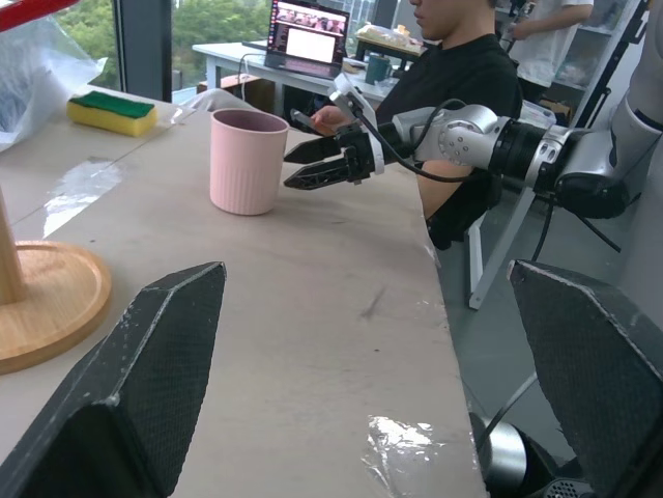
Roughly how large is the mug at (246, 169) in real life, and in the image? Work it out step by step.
True size ≈ 11.9 cm
Opposite edges: (244, 215), (250, 110)
Size in the image = √((250 − 244)² + (215 − 110)²) = 105 px
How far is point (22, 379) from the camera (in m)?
0.232
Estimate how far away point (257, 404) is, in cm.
24.9
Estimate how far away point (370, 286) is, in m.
0.373
